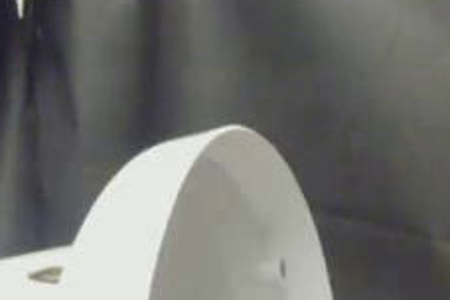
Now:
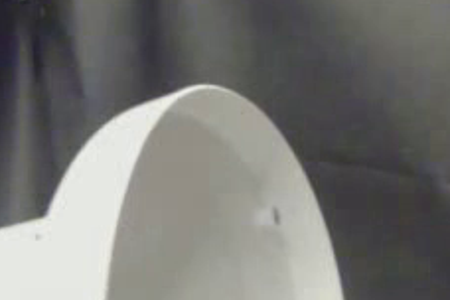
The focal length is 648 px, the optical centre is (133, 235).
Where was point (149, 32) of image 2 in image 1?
[148, 63]
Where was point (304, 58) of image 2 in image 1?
[305, 101]
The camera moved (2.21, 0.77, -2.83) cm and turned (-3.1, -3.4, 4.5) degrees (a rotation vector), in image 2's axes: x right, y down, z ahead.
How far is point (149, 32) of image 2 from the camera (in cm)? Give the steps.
Same point in image 1: (148, 63)
Lens distortion: too large to triangulate
Estimated depth ≈ 75.8 cm
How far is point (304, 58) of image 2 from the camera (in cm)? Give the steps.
Same point in image 1: (305, 101)
Lens distortion: too large to triangulate
Estimated depth ≈ 72.1 cm
